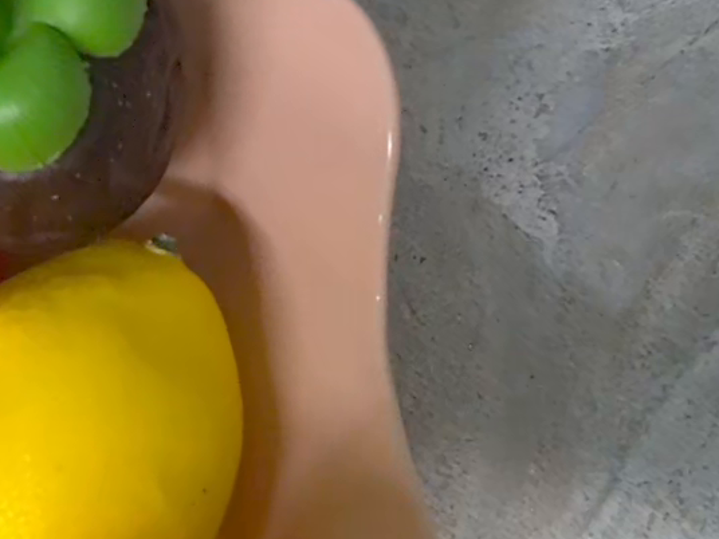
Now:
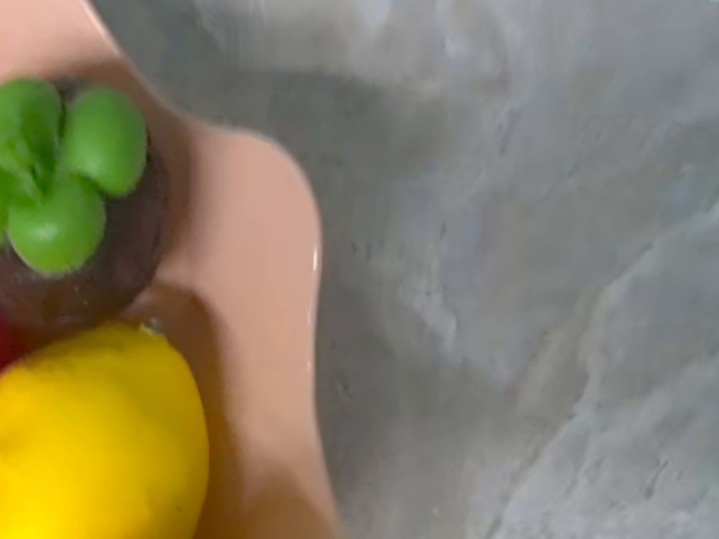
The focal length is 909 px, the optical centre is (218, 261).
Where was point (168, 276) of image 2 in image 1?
[184, 173]
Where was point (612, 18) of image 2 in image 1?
out of view
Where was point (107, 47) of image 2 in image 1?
out of view
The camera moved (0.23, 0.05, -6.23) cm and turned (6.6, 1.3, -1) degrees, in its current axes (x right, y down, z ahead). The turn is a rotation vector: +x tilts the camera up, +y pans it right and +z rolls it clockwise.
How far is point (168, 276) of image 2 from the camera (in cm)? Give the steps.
In image 1: (184, 173)
Lens distortion: small
Corrected for the turn = (184, 173) rotated by (-6.6, -1.3, 1) degrees = (164, 277)
Shift in x = 164 − 168 = -4 px, too small to triangulate
Depth by eye ≈ 25.2 cm
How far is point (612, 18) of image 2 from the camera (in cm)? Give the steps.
In image 1: out of view, so can't triangulate
Depth by eye ≈ 29.2 cm
